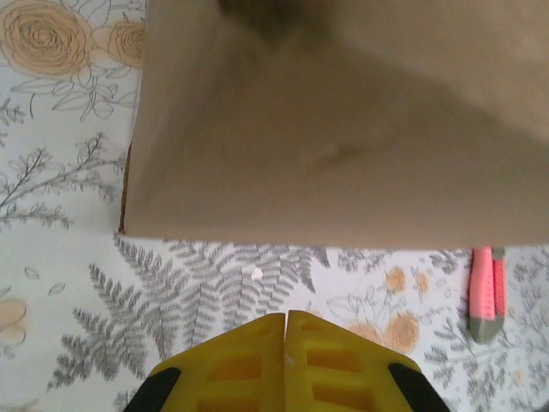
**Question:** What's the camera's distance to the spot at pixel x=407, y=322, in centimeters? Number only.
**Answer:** 24.2

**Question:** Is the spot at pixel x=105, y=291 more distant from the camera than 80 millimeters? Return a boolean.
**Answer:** true

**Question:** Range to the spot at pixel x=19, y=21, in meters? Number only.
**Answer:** 0.158

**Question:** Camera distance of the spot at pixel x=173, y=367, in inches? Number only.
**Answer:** 2.5

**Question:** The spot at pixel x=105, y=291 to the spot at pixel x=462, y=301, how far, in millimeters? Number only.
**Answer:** 262

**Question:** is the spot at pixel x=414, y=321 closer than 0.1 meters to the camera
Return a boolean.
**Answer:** false

